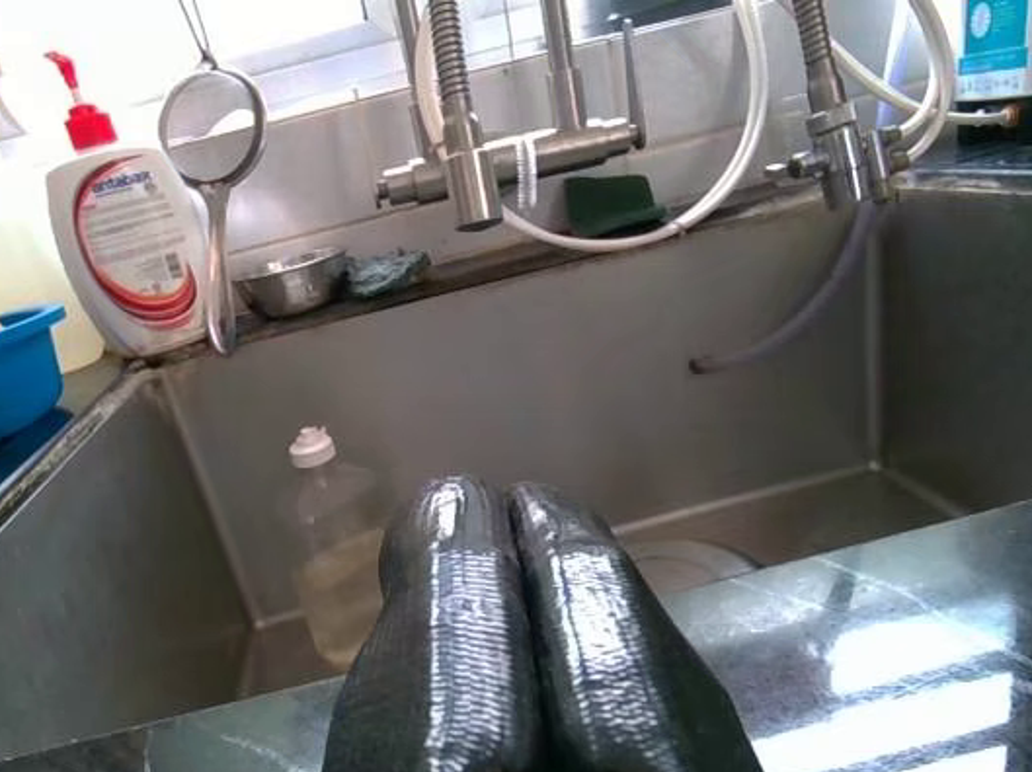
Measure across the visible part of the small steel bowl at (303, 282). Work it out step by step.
Real size ≈ 7.3 cm
Endpoints: (245, 298), (345, 272)
Apparent size = √((345 - 245)² + (298 - 272)²) = 103 px
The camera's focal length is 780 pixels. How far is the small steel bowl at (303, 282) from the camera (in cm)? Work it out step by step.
Distance from the camera = focal length × real size / apparent size = 780 × 7.3 / 103 = 55.3 cm
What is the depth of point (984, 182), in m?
0.445
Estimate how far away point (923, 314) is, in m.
0.518
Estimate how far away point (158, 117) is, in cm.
53.4
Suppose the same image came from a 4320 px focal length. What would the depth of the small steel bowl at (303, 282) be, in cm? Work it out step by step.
Distance from the camera = focal length × real size / apparent size = 4320 × 7.3 / 103 = 306.2 cm
